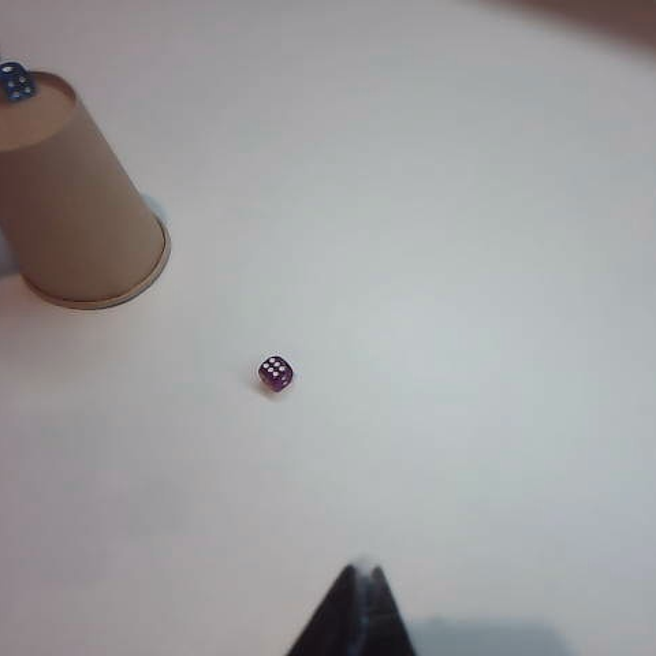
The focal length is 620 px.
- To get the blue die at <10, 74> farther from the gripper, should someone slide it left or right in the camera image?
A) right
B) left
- B) left
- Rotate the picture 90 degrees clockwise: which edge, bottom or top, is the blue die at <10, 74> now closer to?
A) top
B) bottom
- A) top
